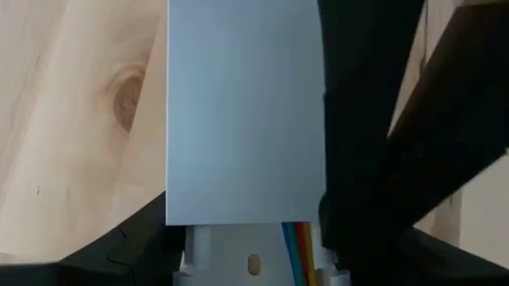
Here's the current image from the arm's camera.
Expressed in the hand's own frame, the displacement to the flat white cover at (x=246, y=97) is 0.6 centimetres to the left, 3.9 centimetres up and 1.5 centimetres back.
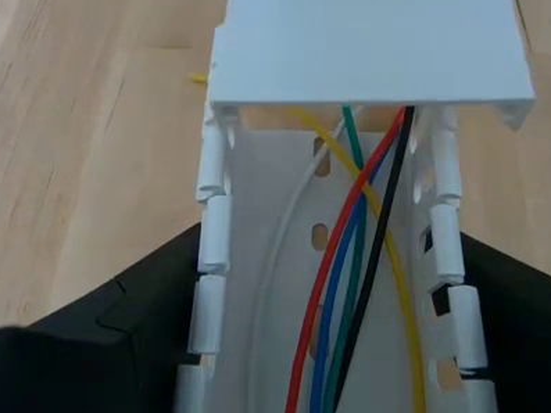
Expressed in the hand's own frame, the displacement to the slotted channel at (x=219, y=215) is 2.2 centimetres to the left, 1.9 centimetres up and 2.1 centimetres back.
